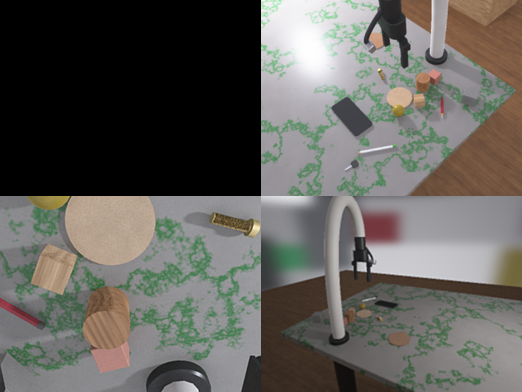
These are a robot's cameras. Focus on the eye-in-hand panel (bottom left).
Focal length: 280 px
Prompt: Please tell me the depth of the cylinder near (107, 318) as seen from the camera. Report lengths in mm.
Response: 292 millimeters.

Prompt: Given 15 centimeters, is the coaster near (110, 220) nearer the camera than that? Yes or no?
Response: No.

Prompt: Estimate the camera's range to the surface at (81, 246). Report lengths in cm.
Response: 30.6 centimeters.

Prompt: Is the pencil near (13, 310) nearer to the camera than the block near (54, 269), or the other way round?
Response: The block.

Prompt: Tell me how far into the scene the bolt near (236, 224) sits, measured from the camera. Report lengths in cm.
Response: 28.7 centimeters.

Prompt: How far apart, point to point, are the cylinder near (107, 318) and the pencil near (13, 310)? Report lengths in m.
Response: 0.124 meters.

